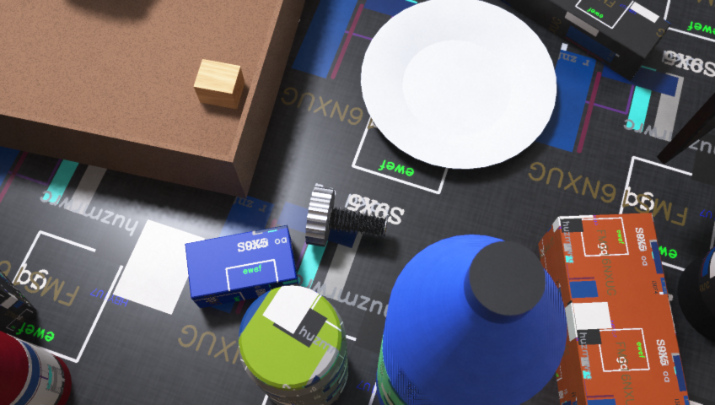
the bolt seen at (x=337, y=219) distance from lens: 23.4 inches
point (x=491, y=336) distance from viewpoint: 12.3 inches
the block seen at (x=219, y=83) depth (from camera): 25.2 inches
farther of the bottle seen at (x=470, y=326) and point (x=213, y=310): Point (x=213, y=310)
